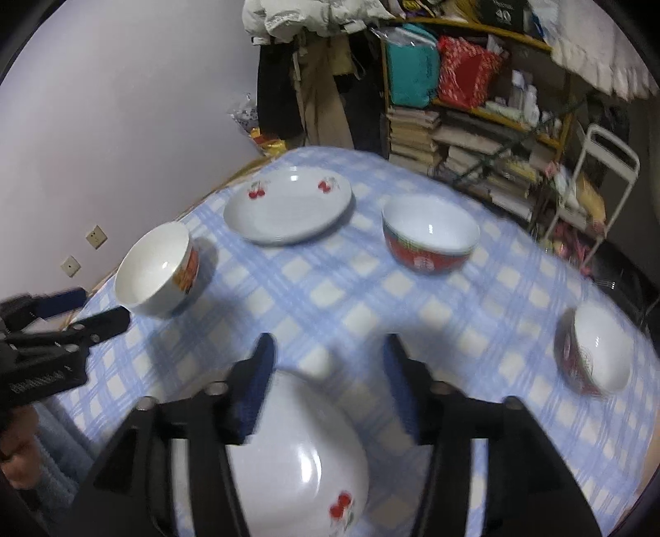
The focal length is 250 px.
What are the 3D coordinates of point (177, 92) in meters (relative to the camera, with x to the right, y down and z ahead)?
(-0.648, -0.778, 0.732)

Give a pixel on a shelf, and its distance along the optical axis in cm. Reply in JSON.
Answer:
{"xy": [495, 119], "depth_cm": 59.8}

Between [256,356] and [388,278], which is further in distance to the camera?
[388,278]

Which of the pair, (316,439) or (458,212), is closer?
(316,439)

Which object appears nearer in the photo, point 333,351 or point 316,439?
point 316,439

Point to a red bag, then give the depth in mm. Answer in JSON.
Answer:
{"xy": [466, 76], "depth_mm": 547}

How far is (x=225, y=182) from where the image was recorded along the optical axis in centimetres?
117.1

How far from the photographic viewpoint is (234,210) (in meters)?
0.357

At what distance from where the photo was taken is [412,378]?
0.261ft

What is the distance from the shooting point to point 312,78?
0.789 metres

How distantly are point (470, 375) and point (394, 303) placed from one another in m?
0.106

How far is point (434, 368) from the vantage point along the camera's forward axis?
0.207 meters

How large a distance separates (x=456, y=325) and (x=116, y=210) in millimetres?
1271

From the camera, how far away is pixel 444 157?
2.885ft

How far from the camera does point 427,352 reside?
8.56 inches

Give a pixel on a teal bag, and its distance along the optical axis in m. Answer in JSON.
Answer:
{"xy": [410, 74], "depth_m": 0.633}

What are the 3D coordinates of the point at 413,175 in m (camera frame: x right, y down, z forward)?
(0.145, -0.169, 0.397)

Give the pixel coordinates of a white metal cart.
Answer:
(606, 177)

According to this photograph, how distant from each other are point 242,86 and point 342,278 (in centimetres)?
116.6

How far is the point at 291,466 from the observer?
171mm

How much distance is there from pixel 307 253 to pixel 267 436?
20.9 centimetres
